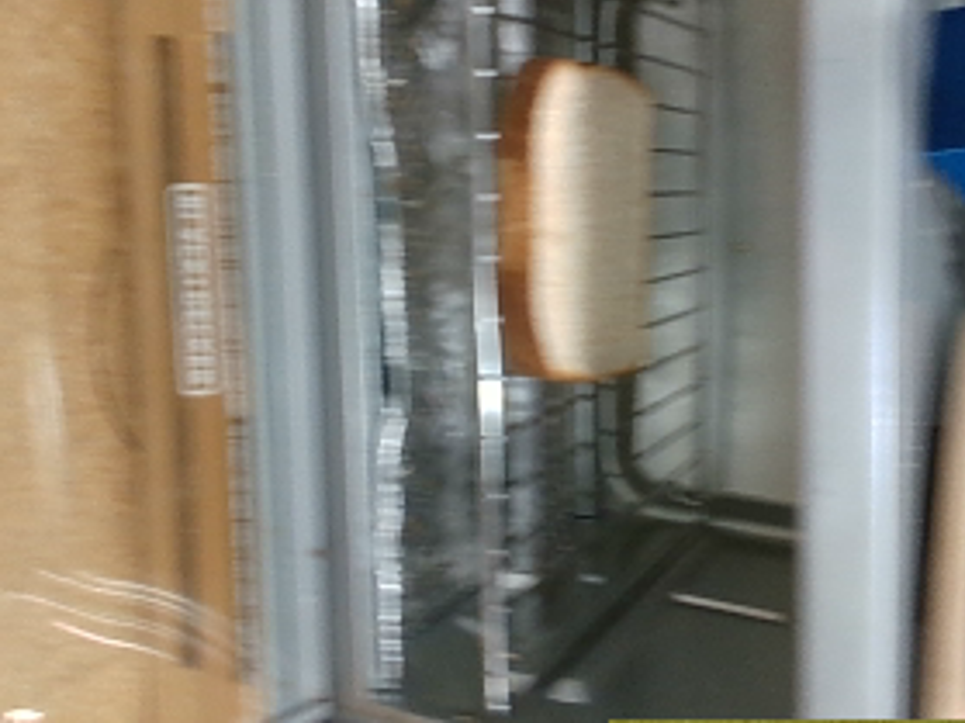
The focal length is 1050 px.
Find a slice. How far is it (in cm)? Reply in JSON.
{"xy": [579, 122], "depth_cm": 33.2}
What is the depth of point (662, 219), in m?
0.532
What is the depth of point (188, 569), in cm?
36.9
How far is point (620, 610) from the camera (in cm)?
41.9
